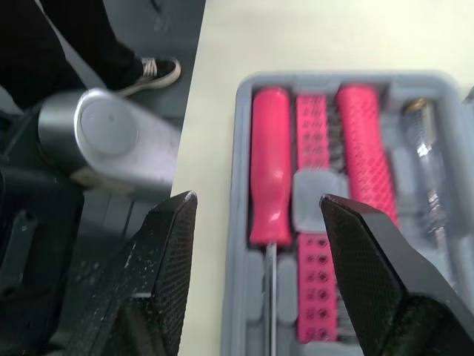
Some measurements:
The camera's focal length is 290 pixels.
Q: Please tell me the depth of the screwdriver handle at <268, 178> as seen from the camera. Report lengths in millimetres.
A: 149 millimetres
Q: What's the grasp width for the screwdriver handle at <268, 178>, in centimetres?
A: 2.2 centimetres
